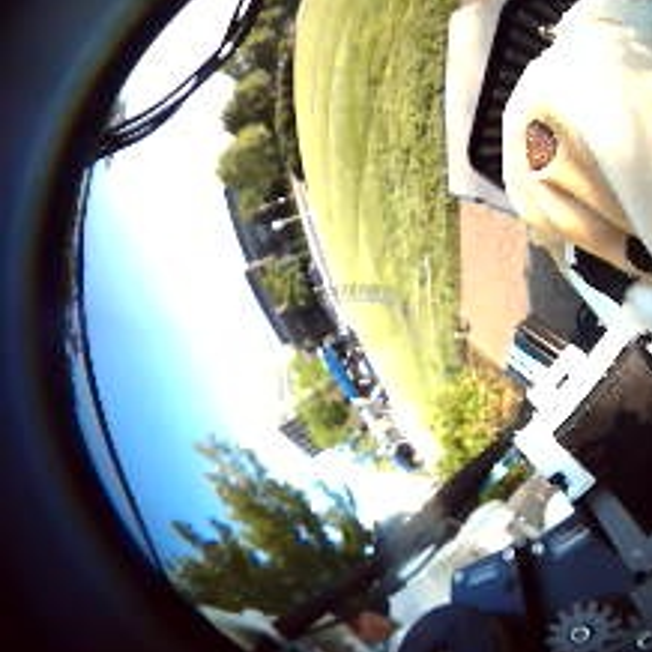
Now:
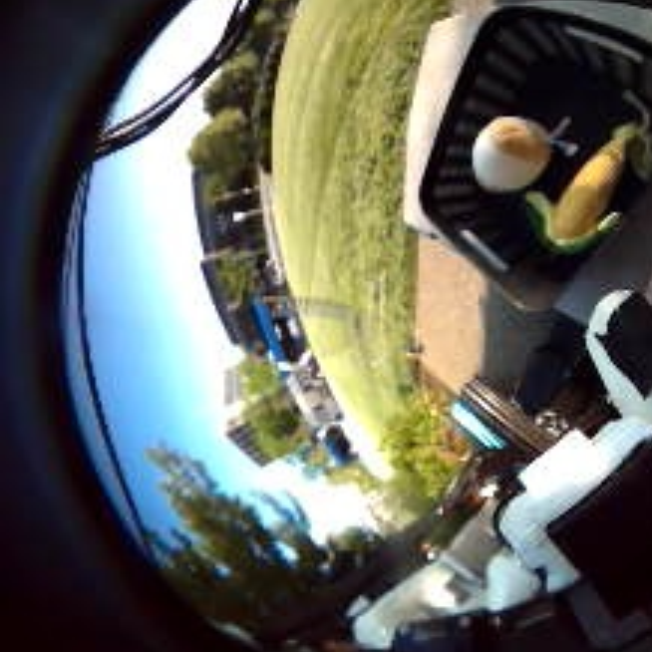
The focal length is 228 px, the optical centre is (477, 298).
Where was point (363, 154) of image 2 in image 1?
[396, 146]
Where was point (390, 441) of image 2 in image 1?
[439, 419]
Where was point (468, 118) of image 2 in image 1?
[503, 85]
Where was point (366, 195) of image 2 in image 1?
[404, 185]
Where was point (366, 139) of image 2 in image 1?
[397, 131]
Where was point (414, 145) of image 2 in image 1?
[452, 120]
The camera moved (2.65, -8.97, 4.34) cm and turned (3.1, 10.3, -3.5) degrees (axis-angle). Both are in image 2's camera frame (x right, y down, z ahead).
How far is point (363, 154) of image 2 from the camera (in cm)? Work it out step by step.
Same point in image 1: (396, 146)
Lens distortion: too large to triangulate
Depth by eye ≈ 161.0 cm
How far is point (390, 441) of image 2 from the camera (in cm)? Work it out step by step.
Same point in image 1: (439, 419)
Lens distortion: too large to triangulate
Depth by eye ≈ 177.8 cm
